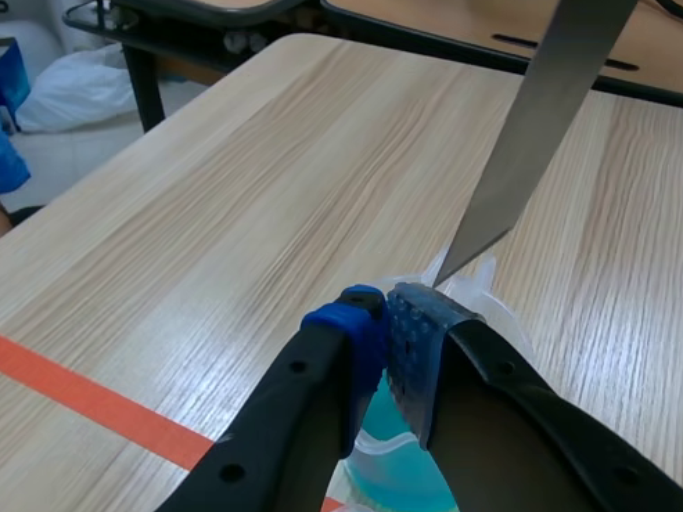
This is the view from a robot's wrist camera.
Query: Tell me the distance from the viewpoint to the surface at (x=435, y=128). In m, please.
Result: 0.543
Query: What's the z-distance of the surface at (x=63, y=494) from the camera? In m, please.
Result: 0.272
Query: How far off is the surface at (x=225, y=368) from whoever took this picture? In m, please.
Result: 0.331
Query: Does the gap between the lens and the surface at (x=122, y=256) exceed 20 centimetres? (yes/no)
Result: Yes.
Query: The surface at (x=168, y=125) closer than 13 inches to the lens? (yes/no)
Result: No.
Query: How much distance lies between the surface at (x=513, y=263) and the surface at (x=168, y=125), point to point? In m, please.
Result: 0.357
